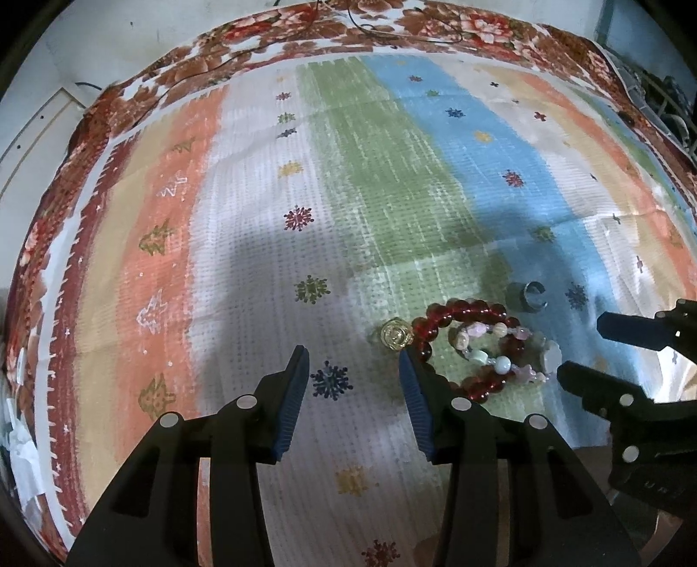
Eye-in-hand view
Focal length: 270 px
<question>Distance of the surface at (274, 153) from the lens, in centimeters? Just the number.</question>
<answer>22.4</answer>
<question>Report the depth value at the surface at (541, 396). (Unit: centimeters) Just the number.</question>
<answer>13.0</answer>
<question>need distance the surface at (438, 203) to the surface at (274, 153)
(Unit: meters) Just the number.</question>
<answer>0.157</answer>
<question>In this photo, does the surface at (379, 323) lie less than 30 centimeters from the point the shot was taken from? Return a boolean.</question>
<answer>True</answer>
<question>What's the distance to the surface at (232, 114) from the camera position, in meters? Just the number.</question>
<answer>0.269</answer>
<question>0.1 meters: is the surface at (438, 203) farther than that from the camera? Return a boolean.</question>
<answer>True</answer>
